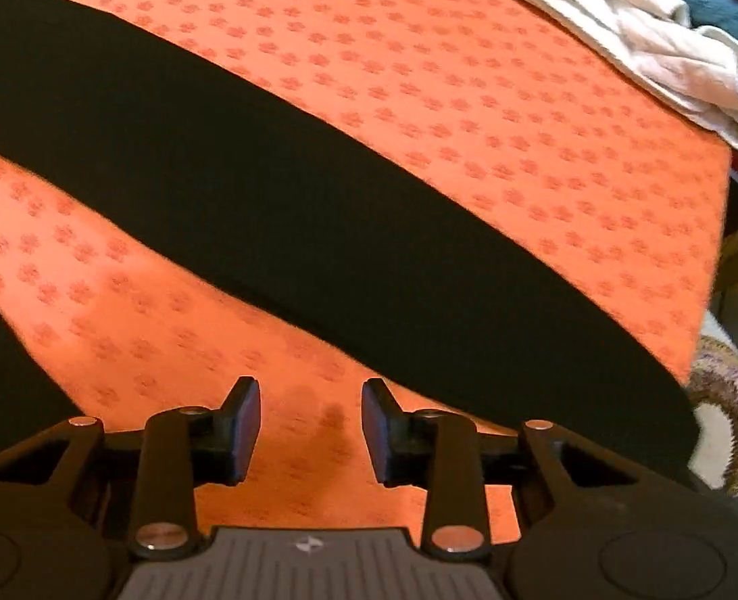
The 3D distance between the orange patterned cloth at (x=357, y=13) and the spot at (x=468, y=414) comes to 11.4 in.
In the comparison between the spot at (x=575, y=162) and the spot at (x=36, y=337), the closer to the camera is the spot at (x=36, y=337).
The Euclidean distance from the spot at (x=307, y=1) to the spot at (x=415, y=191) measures 7.3 in.
